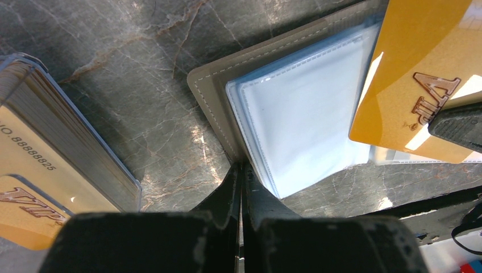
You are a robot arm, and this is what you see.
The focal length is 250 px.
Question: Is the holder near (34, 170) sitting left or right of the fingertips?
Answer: left

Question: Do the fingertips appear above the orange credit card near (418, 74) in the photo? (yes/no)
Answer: No.

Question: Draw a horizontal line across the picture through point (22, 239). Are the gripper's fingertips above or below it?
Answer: Above.

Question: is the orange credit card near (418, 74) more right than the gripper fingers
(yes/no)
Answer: Yes.

